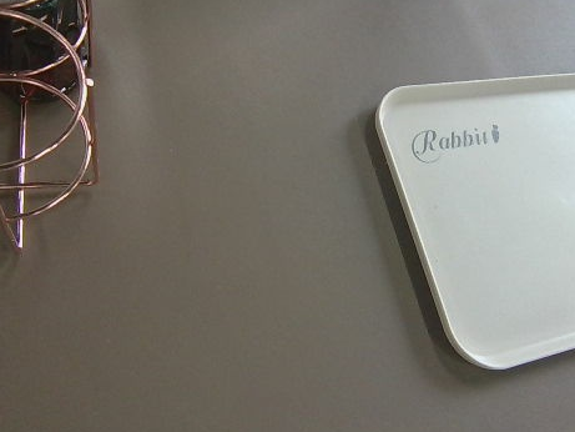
What is the depth value of the point at [220, 335]? [cm] Roughly is fine. Write numbers in words.
Thirty-six centimetres

For this image, determine the depth of the point at [292, 266]. [cm] Roughly is fine. Write numbers in words.
Thirty-nine centimetres

Next: the point at [482, 124] or the point at [339, 237], which is closer to the camera?
The point at [339, 237]

i need the depth for the point at [372, 114]
[cm] Roughly is fine. Write numbers in words.
Forty-six centimetres

Work out how far the point at [353, 393] is from the camera's viewpoint. [cm] Roughly is fine. Write numbers in words.
Thirty-seven centimetres

Give me the direct distance from the point at [482, 124] to the point at [292, 266]. [cm] Roughly is fine. Write numbers in words.
Twenty-one centimetres

The point at [337, 421] is how far from the camera? [cm] Roughly is fine. Write numbers in words.
Thirty-six centimetres

